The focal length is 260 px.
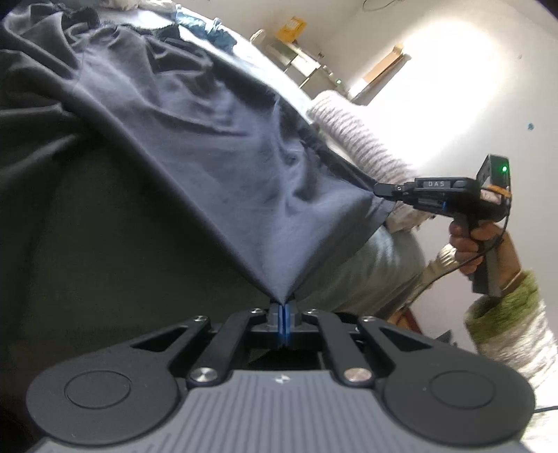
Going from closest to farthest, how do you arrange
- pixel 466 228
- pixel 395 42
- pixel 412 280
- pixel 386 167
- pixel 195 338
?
pixel 195 338, pixel 466 228, pixel 386 167, pixel 412 280, pixel 395 42

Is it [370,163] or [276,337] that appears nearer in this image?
[276,337]

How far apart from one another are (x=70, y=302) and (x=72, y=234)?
0.037 m

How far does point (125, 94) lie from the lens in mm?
154

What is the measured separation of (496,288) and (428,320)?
1.574 meters

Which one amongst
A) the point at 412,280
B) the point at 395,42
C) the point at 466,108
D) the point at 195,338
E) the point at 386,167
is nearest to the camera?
the point at 195,338

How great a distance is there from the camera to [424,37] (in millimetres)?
1392

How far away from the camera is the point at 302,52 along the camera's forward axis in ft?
5.381

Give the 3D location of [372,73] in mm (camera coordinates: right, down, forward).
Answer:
(731, -1312, 1673)

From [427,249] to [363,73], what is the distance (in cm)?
149.9

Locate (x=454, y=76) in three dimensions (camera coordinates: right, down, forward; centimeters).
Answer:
(126.9, -117.8, 130.6)

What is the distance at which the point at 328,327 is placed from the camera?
0.087 meters

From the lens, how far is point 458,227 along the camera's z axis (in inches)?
10.63

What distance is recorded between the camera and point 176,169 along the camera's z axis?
168mm

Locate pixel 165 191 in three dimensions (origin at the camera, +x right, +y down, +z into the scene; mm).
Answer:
(-73, -29, 151)

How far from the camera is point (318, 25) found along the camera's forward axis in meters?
1.836

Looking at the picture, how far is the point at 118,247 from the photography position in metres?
0.125

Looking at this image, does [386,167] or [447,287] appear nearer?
[386,167]

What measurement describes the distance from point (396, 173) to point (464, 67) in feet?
5.946

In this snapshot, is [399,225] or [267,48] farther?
[267,48]

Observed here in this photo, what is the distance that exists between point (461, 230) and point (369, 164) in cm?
23.0

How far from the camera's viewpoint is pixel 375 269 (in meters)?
0.346
